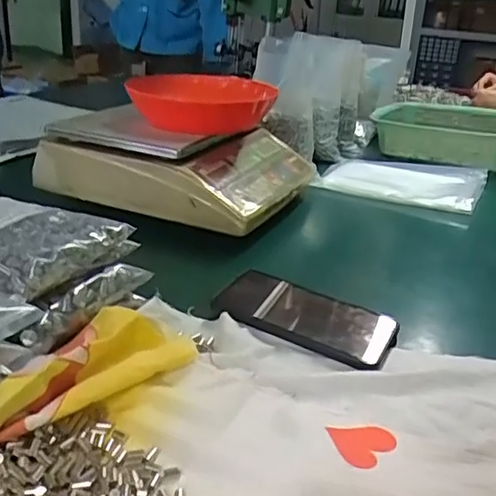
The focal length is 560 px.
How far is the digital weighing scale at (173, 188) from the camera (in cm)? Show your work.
Opposite edges: (46, 129), (304, 188)
Actual size across the view: about 39.1 cm
Size in the image = sqrt((304 - 46)^2 + (188 - 129)^2) = 265 px
Depth = focal length * actual size / size in the image = 560 * 39.1 / 265 = 82.6 cm
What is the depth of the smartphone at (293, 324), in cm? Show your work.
Opposite edges: (222, 290), (392, 347)
Actual size across the view: about 16.7 cm
Size in the image = sqrt((392 - 222)^2 + (347 - 290)^2) = 179 px
Depth = focal length * actual size / size in the image = 560 * 16.7 / 179 = 52.2 cm
